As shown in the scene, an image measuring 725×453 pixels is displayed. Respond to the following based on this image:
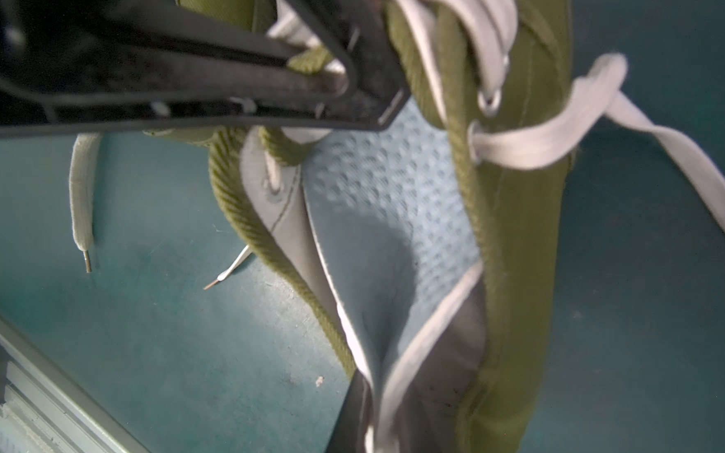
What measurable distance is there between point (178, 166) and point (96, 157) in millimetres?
92

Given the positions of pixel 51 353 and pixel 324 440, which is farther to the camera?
pixel 51 353

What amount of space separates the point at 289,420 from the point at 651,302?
0.733ft

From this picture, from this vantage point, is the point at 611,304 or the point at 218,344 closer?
the point at 611,304

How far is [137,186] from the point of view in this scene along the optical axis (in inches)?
9.06

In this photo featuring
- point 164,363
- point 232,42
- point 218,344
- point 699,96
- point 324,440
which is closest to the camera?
point 232,42

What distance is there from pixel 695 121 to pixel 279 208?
17.7cm

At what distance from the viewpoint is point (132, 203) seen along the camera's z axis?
233mm

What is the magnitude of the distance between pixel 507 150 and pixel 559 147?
11 mm

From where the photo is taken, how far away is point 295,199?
8.9 cm

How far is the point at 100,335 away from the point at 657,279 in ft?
1.33

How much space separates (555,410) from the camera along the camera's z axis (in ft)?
0.46

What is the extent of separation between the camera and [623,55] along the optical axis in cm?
12.0

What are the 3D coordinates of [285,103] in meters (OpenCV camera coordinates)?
(-0.016, -0.024, 0.060)

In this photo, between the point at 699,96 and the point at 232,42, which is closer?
the point at 232,42

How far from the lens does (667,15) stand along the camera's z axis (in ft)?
0.38

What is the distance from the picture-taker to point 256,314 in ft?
0.66

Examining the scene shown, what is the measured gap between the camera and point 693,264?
0.388 feet

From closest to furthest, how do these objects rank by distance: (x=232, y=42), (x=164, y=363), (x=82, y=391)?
1. (x=232, y=42)
2. (x=164, y=363)
3. (x=82, y=391)

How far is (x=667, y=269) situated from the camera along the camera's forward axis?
121mm

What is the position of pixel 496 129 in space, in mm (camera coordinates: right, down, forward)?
(33, -22, 66)

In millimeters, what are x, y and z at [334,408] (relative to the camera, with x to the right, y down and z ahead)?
(-18, 114, 185)

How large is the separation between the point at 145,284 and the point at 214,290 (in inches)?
2.88
